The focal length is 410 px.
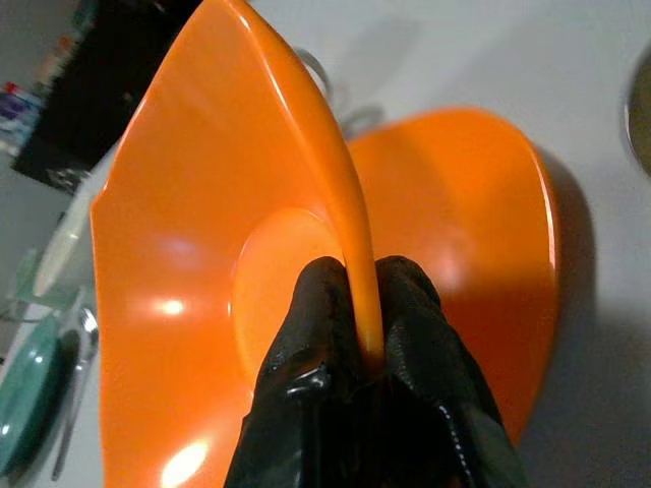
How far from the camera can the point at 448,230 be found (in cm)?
17.1

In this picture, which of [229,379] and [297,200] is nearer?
[297,200]

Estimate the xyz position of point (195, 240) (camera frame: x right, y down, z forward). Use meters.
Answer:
(-0.059, 0.001, 0.186)

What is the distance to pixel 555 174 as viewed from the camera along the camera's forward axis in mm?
160

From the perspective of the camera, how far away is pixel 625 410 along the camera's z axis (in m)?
0.12

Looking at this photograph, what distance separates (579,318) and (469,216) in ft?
0.18

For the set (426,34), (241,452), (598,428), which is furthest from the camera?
(426,34)

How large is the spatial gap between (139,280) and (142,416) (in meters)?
0.06

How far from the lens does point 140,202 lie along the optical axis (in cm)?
18.1

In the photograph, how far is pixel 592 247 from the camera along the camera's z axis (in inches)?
5.55

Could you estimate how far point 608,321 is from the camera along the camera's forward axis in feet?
0.42

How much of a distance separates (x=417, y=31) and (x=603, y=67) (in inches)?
5.51

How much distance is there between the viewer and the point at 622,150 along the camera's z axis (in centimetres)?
14.7

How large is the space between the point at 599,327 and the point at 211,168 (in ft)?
0.48

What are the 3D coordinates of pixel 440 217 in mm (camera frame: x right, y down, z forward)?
(49, -9, 177)

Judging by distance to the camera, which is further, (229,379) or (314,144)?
(229,379)

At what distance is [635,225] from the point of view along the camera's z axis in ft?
0.44

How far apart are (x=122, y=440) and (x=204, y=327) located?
5.9 centimetres

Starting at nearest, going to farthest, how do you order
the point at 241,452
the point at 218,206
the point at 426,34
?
the point at 241,452 < the point at 218,206 < the point at 426,34

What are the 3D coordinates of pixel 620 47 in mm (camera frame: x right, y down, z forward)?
(119, -77, 165)

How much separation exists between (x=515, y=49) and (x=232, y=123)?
0.506 feet

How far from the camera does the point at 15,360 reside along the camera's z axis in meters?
0.61

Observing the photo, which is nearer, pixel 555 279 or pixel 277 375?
pixel 277 375
